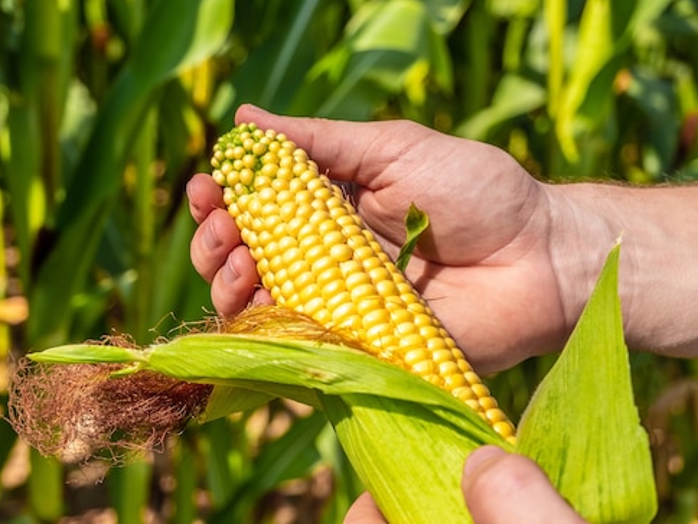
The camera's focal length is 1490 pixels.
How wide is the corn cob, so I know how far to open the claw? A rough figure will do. About 5 cm
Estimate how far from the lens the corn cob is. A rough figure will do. About 59 cm
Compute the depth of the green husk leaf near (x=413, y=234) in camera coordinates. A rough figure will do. About 59 cm
